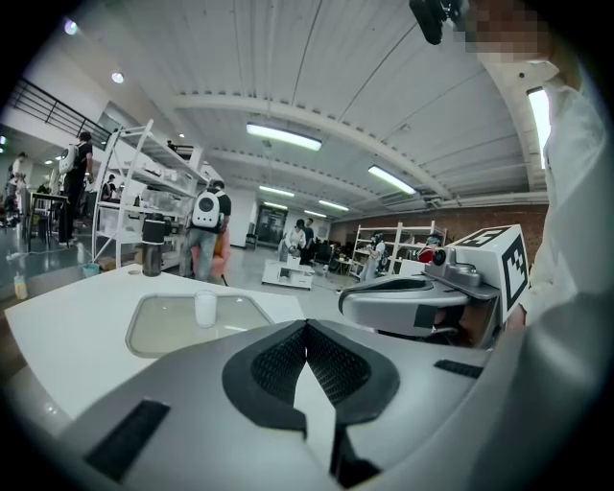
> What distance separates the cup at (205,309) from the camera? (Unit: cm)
30.1
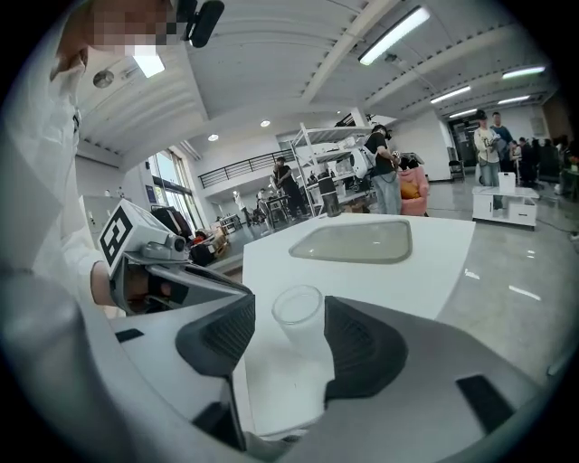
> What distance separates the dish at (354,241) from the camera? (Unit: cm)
38.5
